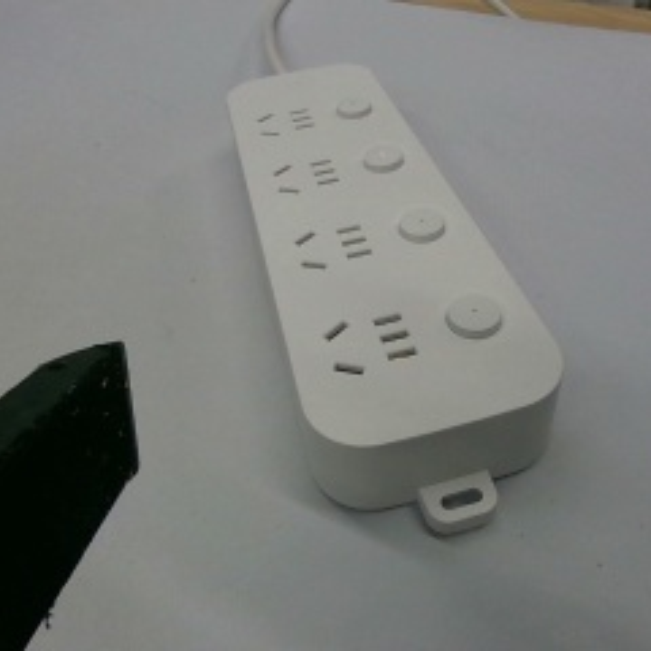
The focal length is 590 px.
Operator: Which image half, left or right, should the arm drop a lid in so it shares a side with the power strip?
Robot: right
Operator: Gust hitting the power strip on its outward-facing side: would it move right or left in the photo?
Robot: left
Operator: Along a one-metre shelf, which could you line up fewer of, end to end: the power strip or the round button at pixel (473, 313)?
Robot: the power strip
